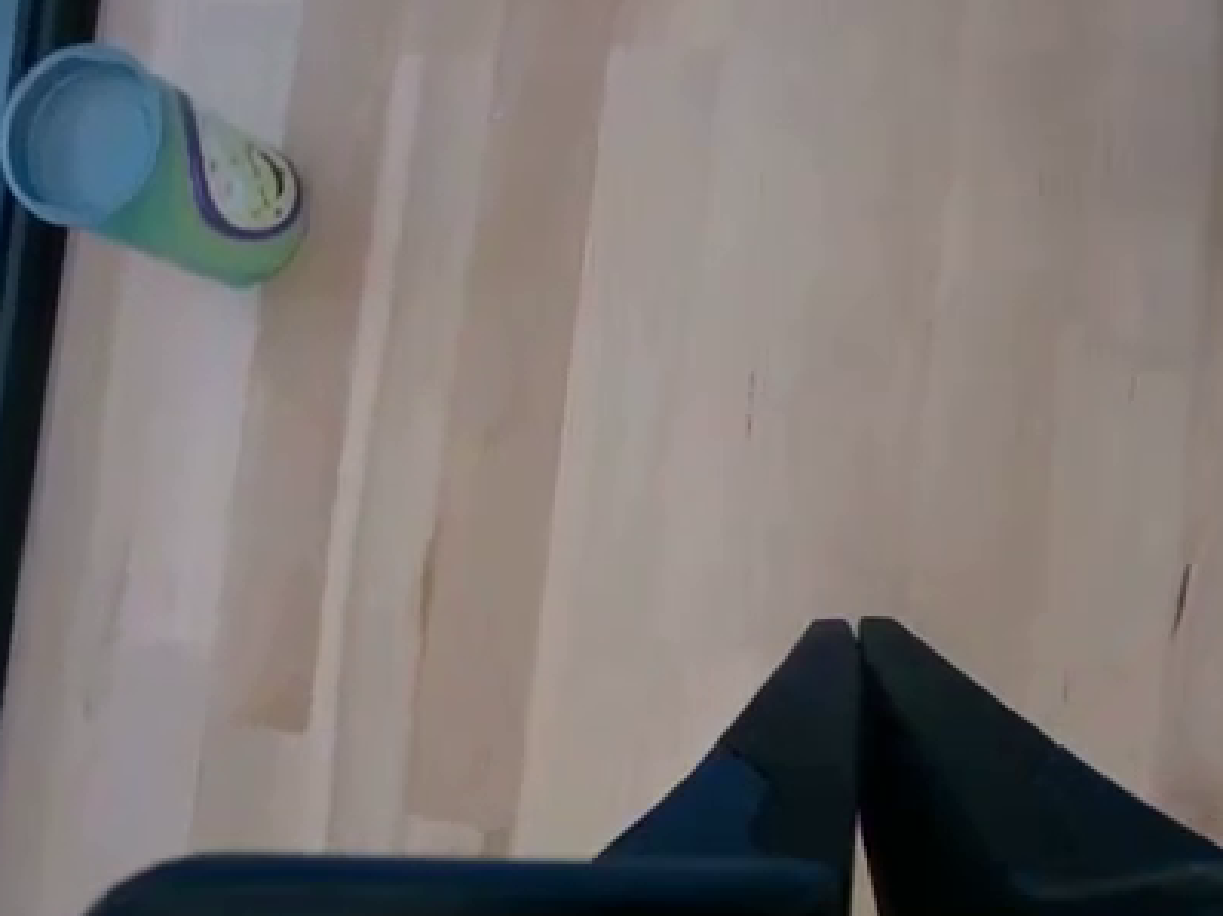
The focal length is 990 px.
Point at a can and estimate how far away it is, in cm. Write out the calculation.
Pixel: (127, 166)
Edges: (129, 243), (182, 92)
Size in the image = √((182 − 129)² + (243 − 92)²) = 160 px
Physical size ≈ 5.7 cm
Distance from the camera = focal length × physical size / size in the image = 990 × 5.7 / 160 = 35.3 cm
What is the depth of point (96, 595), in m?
0.423
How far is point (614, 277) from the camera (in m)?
0.396
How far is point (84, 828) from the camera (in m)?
0.417
